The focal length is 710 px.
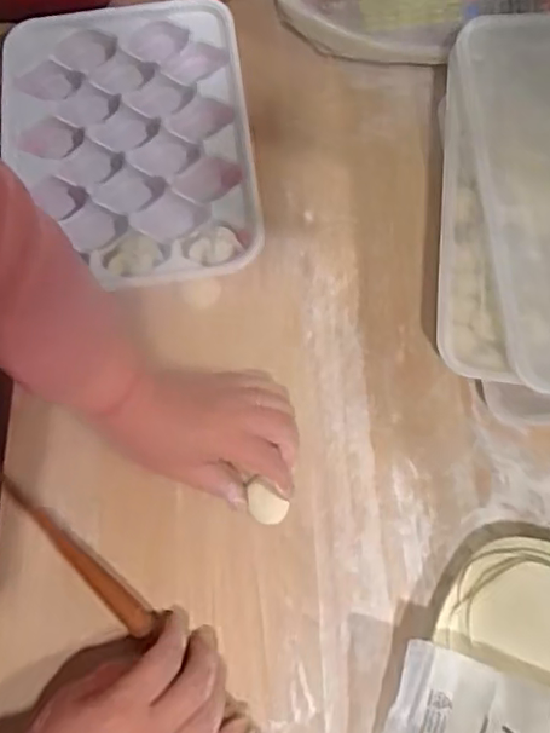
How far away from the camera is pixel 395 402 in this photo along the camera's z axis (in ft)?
1.913

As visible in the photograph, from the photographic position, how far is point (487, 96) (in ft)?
1.758

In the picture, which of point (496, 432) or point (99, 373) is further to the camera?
point (496, 432)

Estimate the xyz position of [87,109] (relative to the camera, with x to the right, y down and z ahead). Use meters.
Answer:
(-0.178, -0.243, 0.627)

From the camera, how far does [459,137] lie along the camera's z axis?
21.47 inches

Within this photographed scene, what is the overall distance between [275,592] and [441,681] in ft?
0.403

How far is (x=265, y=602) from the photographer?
55.1 centimetres

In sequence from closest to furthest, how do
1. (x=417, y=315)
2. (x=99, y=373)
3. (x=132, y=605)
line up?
1. (x=99, y=373)
2. (x=132, y=605)
3. (x=417, y=315)

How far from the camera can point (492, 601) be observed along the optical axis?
1.707 ft

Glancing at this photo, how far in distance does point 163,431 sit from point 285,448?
0.091 meters

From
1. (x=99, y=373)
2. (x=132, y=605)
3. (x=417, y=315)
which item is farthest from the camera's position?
(x=417, y=315)

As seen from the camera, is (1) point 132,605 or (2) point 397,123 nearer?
(1) point 132,605

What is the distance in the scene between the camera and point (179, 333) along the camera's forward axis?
600mm

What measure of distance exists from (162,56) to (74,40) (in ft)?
0.280

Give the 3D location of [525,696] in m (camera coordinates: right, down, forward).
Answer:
(0.156, 0.198, 0.499)

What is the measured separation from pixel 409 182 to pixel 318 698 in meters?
0.401

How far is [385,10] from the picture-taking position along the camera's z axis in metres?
0.580

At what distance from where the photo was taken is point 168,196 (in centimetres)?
60.8

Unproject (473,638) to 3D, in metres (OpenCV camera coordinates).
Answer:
(0.131, 0.173, 0.522)

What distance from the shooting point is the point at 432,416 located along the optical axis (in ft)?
1.898

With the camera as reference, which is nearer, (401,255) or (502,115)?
(502,115)

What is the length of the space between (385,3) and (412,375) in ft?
1.065

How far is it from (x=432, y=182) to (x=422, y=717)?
396 millimetres
